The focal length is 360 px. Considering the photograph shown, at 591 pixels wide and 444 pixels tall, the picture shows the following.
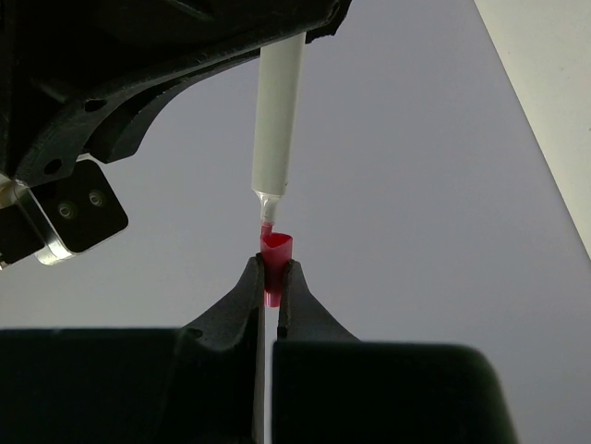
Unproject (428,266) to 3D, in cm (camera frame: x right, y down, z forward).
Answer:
(23.2, 7.3, 62.5)

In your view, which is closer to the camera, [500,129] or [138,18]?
[138,18]

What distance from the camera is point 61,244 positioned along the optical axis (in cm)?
16.3

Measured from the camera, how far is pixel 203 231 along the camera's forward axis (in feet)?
1.905

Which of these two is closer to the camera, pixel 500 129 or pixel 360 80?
pixel 500 129

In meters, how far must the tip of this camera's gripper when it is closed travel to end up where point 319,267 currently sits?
0.530

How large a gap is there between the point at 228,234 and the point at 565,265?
0.540 metres

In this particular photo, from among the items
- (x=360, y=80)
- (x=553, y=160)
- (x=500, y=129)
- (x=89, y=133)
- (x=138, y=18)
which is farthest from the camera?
(x=360, y=80)

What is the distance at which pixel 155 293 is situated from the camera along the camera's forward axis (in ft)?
1.944

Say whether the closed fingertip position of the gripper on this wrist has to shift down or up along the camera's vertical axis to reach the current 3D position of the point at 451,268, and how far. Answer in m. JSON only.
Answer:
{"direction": "down", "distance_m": 0.058}

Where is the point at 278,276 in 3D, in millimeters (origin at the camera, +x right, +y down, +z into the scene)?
(-5, 17, 120)

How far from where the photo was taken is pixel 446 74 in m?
0.608

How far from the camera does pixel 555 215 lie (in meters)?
0.573

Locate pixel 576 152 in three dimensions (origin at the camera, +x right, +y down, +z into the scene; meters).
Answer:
(0.383, -0.098, 0.484)

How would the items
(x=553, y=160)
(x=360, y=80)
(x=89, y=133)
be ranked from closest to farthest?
(x=89, y=133) → (x=553, y=160) → (x=360, y=80)

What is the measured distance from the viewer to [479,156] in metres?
0.599

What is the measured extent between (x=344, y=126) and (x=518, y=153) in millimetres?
289

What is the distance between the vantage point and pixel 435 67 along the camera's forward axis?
0.612 m

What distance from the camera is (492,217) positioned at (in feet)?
1.956

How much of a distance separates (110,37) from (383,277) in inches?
23.52

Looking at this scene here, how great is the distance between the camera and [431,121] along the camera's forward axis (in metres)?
0.616

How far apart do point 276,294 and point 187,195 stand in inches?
20.25

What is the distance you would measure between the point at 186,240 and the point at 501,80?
57.9 centimetres

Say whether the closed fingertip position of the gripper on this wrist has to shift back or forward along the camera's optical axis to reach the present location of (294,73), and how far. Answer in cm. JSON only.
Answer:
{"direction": "back", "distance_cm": 4.0}

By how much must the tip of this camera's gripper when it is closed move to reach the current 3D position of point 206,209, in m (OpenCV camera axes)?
(-0.135, -0.041, 0.430)

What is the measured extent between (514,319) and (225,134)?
560 millimetres
